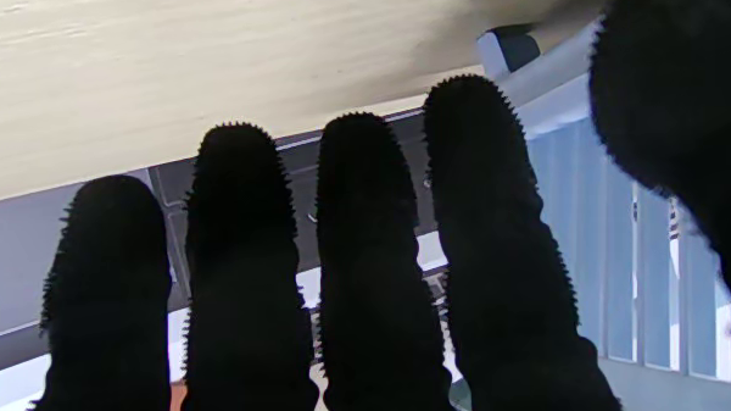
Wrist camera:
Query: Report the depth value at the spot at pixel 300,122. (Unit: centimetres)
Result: ~44.5 cm.
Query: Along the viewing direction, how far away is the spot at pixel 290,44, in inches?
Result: ~11.3 in.
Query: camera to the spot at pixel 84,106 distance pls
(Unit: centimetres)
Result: ~29.0 cm.
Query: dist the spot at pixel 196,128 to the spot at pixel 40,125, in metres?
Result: ~0.098 m.
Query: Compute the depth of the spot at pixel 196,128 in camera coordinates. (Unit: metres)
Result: ~0.383 m.
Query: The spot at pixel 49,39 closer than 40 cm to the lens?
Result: Yes.
